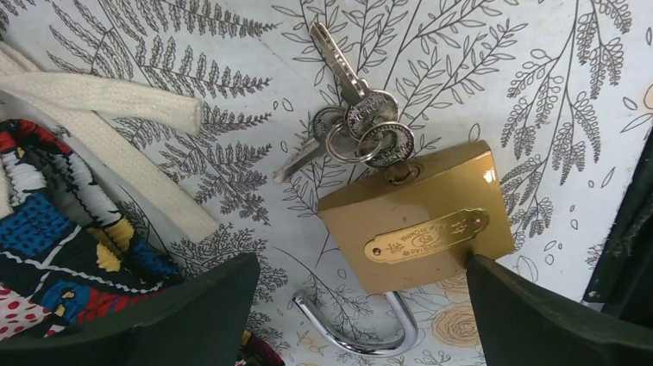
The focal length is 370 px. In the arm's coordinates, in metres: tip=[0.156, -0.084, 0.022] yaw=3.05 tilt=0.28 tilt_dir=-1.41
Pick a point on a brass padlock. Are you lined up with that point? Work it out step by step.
Brass padlock: at (417, 215)
Going straight down, the gripper lands at: (362, 256)
Error right in the picture ≈ 0.020 m
Error up in the picture ≈ 0.021 m
Picture right, in the arm's axes = (cos(yaw), sin(yaw)) = (cos(3.05), sin(3.05)) = (-0.996, 0.091)
Picture up, in the arm's axes = (-sin(yaw), cos(yaw)) = (-0.091, -0.996)
Move = error right × picture right + error up × picture up = 0.020 × (-0.996, 0.091) + 0.021 × (-0.091, -0.996) = (-0.022, -0.019) m
Goal = tip + move = (0.156, -0.084) + (-0.022, -0.019) = (0.134, -0.103) m
Distance to move = √((-0.022)² + (-0.019)²) = 0.029 m
Lined up (within 0.02 m)? 0.029 ≥ 0.02, so no
